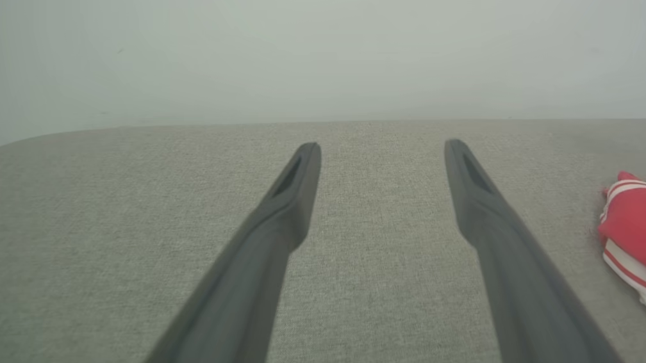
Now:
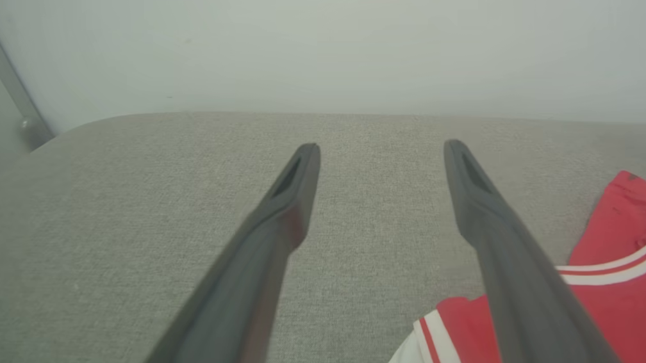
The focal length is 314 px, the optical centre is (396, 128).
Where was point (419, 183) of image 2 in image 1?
[369, 192]
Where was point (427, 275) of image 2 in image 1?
[372, 294]
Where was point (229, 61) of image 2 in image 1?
[169, 70]
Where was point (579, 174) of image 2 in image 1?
[535, 172]
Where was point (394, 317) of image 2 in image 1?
[334, 345]
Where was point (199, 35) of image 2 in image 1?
[134, 44]
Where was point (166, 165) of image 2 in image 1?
[84, 188]
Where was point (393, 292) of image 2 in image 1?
[334, 317]
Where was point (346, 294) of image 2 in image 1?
[280, 323]
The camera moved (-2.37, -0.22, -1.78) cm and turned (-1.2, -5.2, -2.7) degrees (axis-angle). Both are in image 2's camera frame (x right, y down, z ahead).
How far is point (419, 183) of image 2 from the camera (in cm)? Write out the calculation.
Same point in image 1: (369, 192)
Lens distortion: small
Corrected for the turn = (369, 192) rotated by (1.2, 5.2, 2.7) degrees = (395, 184)
Parallax in x = 395 - 419 = -24 px
Pixels from centre = 395 - 396 = -1 px
Depth = (focal length * move right - pixels from centre * move ahead) / parallax = (314 * (-2.37) - (-1) * (-1.78)) / (-24) = (-744.18 - 1.78) / (-24) = -745.96 / (-24) = 31.1 cm
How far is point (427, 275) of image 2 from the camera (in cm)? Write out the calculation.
Same point in image 1: (372, 294)
Lens distortion: small
Corrected for the turn = (372, 294) rotated by (1.2, 5.2, 2.7) degrees = (393, 284)
Parallax in x = 393 - 427 = -34 px
Pixels from centre = 393 - 396 = -3 px
Depth = (focal length * move right - pixels from centre * move ahead) / parallax = (314 * (-2.37) - (-3) * (-1.78)) / (-34) = (-744.18 - 5.34) / (-34) = -749.52 / (-34) = 22.0 cm
